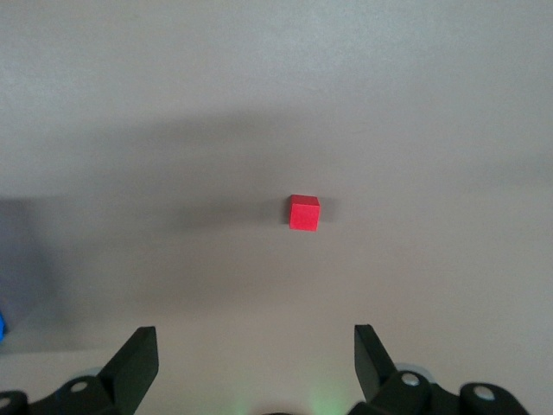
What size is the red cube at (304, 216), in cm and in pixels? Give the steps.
True size ≈ 4.5 cm
Opposite edges: (303, 230), (306, 196)
Apparent size = √((306 − 303)² + (230 − 196)²) = 34 px
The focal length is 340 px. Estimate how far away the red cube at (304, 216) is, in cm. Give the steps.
Depth = focal length × true size / apparent size = 340 × 4.5 / 34 = 45.0 cm
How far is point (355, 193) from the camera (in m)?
0.45
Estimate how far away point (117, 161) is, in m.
0.43
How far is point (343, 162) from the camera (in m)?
0.43
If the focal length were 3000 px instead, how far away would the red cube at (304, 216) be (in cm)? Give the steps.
Depth = focal length × true size / apparent size = 3000 × 4.5 / 34 = 397.1 cm
